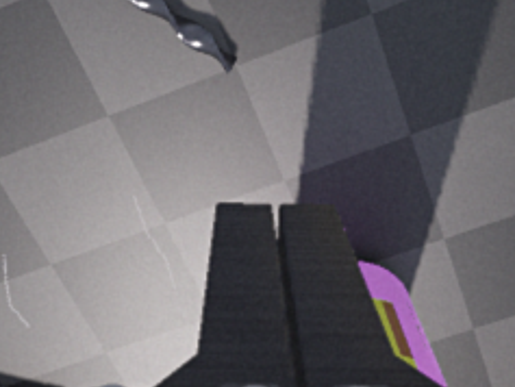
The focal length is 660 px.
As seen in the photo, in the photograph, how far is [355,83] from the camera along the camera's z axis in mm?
240

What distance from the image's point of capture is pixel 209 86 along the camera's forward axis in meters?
0.237

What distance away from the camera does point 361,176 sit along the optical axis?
10.25 inches

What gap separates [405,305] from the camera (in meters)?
0.263

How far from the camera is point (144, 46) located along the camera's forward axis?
0.227 meters

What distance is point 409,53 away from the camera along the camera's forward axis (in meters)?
0.235
